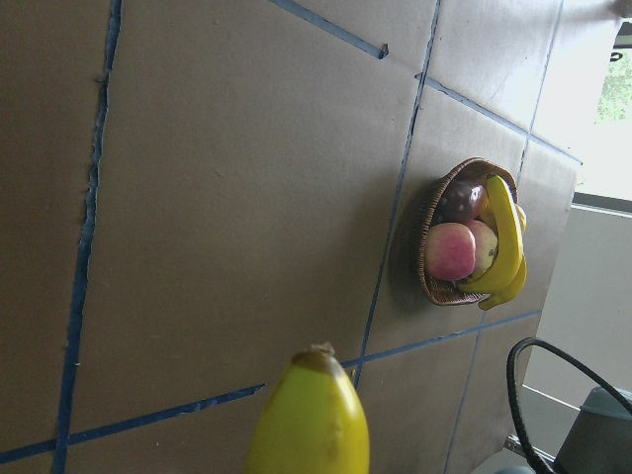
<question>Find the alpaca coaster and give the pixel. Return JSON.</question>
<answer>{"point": null}</answer>
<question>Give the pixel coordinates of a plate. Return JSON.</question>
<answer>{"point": null}</answer>
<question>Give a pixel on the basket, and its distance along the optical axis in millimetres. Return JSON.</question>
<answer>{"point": [440, 181], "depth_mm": 643}</answer>
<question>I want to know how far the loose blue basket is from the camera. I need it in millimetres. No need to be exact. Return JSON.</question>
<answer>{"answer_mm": null}</answer>
